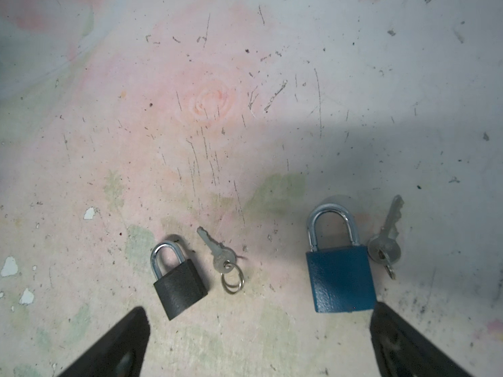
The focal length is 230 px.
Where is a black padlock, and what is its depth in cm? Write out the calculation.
Location: (180, 282)
Opposite edges: (154, 286), (195, 266)
Apparent size = √((195 - 154)² + (286 - 266)²) = 46 px
Real size ≈ 3.3 cm
Depth = focal length × real size / apparent size = 230 × 3.3 / 46 = 16.5 cm
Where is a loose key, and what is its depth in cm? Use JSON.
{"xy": [219, 255], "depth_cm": 16.9}
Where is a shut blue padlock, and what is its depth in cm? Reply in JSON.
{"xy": [339, 279], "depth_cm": 14.1}
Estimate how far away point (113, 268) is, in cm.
19.2
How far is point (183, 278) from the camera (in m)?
0.166
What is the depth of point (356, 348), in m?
0.147
